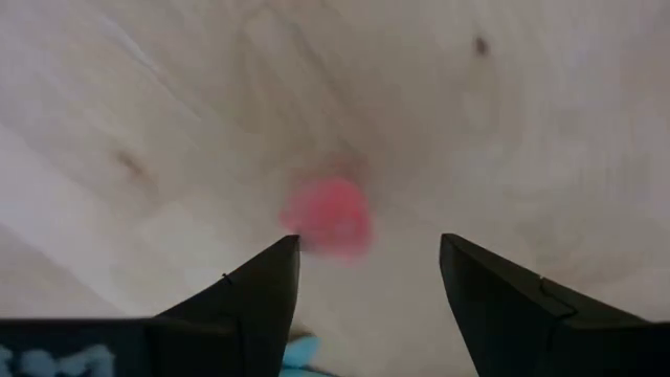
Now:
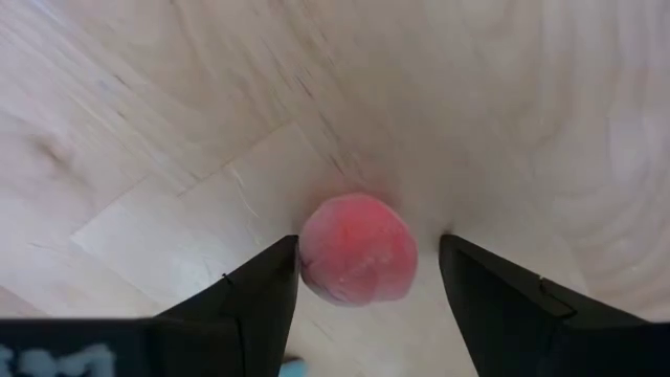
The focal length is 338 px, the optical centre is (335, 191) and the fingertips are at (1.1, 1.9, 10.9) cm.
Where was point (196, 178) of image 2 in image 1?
[240, 181]
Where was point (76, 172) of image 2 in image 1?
[148, 177]
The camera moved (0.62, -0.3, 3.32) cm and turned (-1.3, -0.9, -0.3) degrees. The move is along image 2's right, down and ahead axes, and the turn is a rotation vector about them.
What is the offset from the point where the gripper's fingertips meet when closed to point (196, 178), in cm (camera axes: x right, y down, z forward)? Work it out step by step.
In image 1: (240, 181)
Lens distortion: small
With the camera's turn undone = (240, 181) rotated by (1.3, 0.9, 0.3) degrees = (246, 173)
Parallax in x = 246 - 196 = 50 px
Pixels from centre = 246 - 335 = -89 px
Depth = (focal length * move right - pixels from centre * move ahead) / parallax = (338 * 0.62 - (-89) * 3.32) / 50 = (209.56 - (-295.48)) / 50 = 505.04 / 50 = 10.1 cm
Right of the camera = (x - centre x) * depth / focal length = (196 - 335) * 10.1 / 338 = -4.2 cm
Down from the camera = (y - centre y) * depth / focal length = (178 - 191) * 10.1 / 338 = -0.4 cm
Offset = (right, down, depth) - fingertips = (-4.2, -0.4, 10.1) - (1.1, 1.9, 10.9) = (-5.3, -2.3, -0.8) cm
Between the fingers? no
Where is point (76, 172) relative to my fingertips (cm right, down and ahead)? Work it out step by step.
In image 1: (148, 177)
Lens distortion: small
With the camera's turn undone = (148, 177) rotated by (1.3, 0.9, 0.3) degrees = (155, 169)
Parallax in x = 155 - 76 = 79 px
Pixels from centre = 155 - 335 = -180 px
Depth = (focal length * move right - pixels from centre * move ahead) / parallax = (338 * 0.62 - (-180) * 3.32) / 79 = (209.56 - (-597.6)) / 79 = 807.16 / 79 = 10.2 cm
Right of the camera = (x - centre x) * depth / focal length = (76 - 335) * 10.2 / 338 = -7.8 cm
Down from the camera = (y - centre y) * depth / focal length = (172 - 191) * 10.2 / 338 = -0.6 cm
Offset = (right, down, depth) - fingertips = (-7.8, -0.6, 10.2) - (1.1, 1.9, 10.9) = (-8.9, -2.5, -0.7) cm
Between the fingers? no
